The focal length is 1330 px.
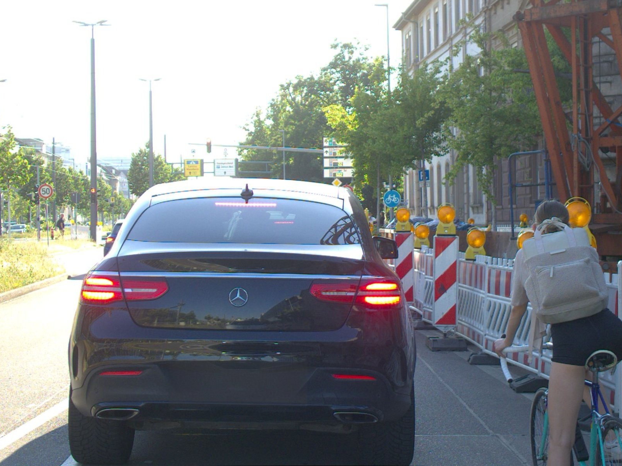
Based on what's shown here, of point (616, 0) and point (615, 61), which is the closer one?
point (616, 0)

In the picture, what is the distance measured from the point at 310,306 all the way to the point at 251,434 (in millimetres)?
882

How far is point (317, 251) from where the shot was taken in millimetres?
7285

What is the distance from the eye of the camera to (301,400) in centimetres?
697

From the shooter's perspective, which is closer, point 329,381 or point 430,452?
point 329,381

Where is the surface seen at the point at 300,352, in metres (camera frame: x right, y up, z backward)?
(-0.05, -0.62, -7.00)

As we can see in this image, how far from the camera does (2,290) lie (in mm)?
23009

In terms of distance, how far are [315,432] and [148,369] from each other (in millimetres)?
1176

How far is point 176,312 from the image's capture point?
275 inches

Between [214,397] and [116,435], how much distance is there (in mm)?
750

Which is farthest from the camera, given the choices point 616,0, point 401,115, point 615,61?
point 401,115

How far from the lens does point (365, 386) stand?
23.1 ft

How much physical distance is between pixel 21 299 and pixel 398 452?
53.9 ft

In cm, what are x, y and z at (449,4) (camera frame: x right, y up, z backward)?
(656, 1081, -6317)

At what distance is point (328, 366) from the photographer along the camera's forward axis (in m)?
7.03

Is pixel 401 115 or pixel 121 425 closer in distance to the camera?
pixel 121 425

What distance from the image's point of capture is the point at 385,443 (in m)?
7.03

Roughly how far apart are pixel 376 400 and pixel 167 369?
111 cm

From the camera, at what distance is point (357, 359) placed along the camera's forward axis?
23.0ft

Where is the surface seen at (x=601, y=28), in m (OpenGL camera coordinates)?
(3.44, 2.40, -15.73)

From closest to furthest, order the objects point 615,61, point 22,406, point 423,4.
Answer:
point 22,406 < point 615,61 < point 423,4

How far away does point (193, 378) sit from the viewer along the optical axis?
6.85 meters

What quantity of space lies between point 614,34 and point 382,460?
9841 millimetres
